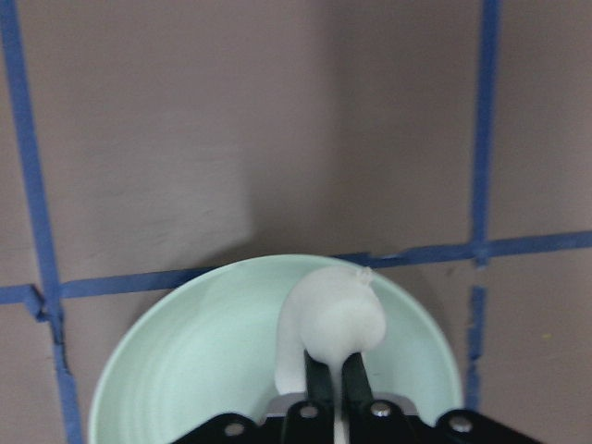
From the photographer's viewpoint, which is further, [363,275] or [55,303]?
[55,303]

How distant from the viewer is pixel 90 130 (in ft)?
0.76

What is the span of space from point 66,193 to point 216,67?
0.355 feet

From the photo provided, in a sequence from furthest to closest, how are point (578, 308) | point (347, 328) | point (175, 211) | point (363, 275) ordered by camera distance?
point (578, 308) → point (175, 211) → point (363, 275) → point (347, 328)

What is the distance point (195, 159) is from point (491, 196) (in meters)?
0.17

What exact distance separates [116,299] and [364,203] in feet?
0.51

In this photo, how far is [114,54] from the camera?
0.22 m

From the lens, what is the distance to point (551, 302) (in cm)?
27.2

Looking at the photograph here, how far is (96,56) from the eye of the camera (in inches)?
8.81

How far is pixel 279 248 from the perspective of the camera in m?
0.25

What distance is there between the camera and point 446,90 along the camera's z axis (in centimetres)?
23.9

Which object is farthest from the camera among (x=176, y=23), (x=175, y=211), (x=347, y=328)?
(x=175, y=211)

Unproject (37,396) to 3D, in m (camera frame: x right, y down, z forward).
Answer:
(-0.164, 0.108, 0.265)

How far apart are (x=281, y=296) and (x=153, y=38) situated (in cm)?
15.6

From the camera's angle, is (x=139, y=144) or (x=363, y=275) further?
(x=139, y=144)

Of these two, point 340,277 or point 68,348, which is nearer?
point 340,277

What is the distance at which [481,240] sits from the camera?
26.0 cm

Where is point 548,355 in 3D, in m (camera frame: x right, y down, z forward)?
(0.159, 0.088, 0.281)

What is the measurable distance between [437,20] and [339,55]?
5.6cm

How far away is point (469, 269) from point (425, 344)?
55mm

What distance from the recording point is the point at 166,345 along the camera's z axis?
0.809 ft

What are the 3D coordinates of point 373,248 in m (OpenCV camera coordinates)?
(0.041, 0.016, 0.258)

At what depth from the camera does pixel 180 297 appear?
23.2cm
